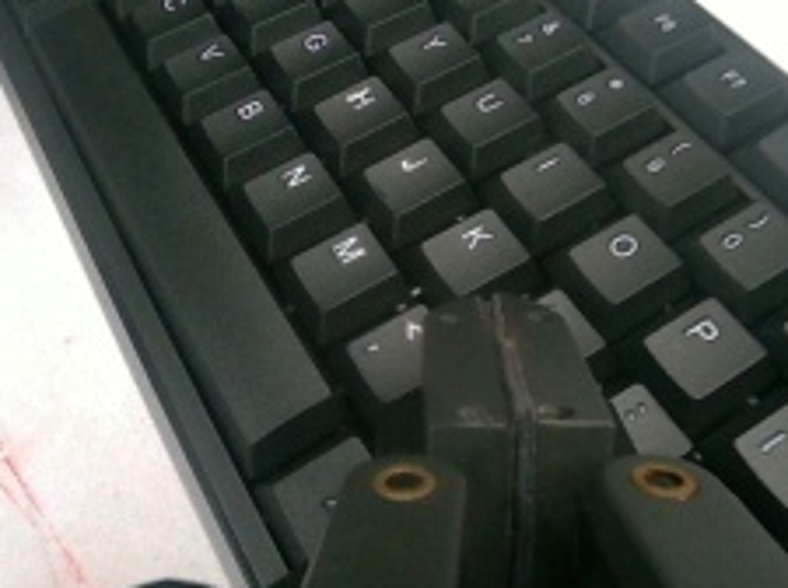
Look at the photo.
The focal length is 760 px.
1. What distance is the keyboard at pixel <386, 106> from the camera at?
Roughly 14.0 centimetres from the viewpoint.
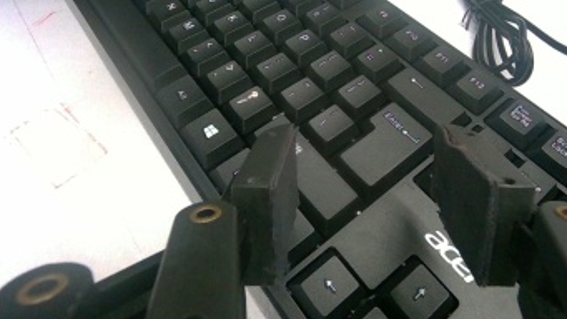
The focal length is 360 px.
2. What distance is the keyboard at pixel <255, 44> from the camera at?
Roughly 16.4 centimetres from the viewpoint.
